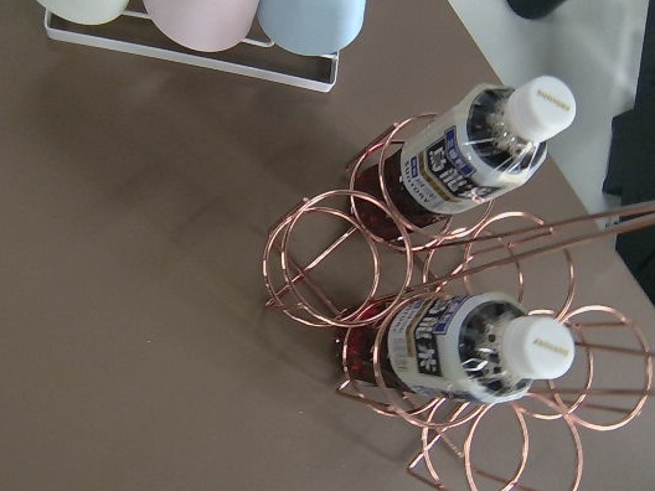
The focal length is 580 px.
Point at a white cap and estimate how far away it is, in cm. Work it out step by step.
Location: (541, 108)
Edge pixels: (526, 85), (553, 136)
Size in the image = √((553 - 526)² + (136 - 85)²) = 58 px
Actual size ≈ 3.2 cm
Distance = focal length · actual size / size in the image = 580 · 3.2 / 58 = 32.0 cm
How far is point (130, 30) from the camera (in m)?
0.452
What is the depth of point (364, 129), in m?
0.500
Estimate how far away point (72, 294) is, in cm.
42.5
